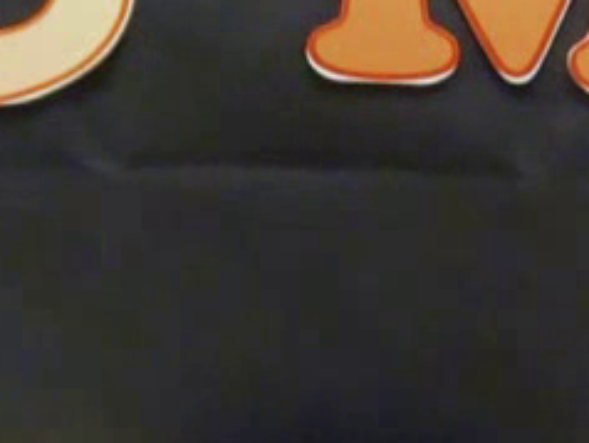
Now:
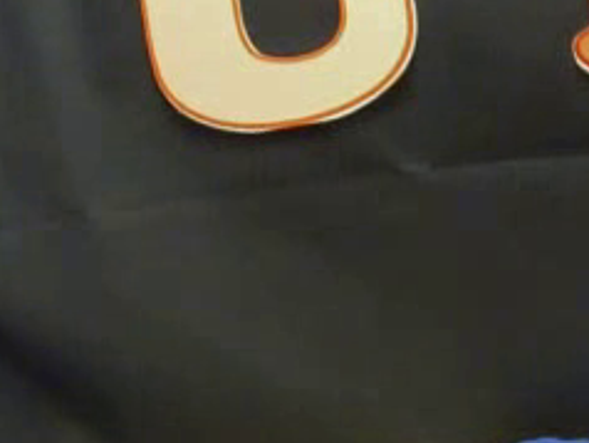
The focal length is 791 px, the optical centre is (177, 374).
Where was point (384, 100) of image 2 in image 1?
[81, 85]
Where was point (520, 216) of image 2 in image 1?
[208, 231]
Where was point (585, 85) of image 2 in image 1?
[316, 89]
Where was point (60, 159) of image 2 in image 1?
out of view
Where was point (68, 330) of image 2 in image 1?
out of view
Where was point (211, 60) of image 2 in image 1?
out of view
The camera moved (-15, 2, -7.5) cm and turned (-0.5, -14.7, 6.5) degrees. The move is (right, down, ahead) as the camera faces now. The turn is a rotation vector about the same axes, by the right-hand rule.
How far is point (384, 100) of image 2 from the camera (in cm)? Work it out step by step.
Match in image 1: (81, 85)
Lens distortion: too large to triangulate
Depth by eye ≈ 68.8 cm
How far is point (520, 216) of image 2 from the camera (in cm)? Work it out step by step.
Match in image 1: (208, 231)
Lens distortion: too large to triangulate
Depth by eye ≈ 66.4 cm
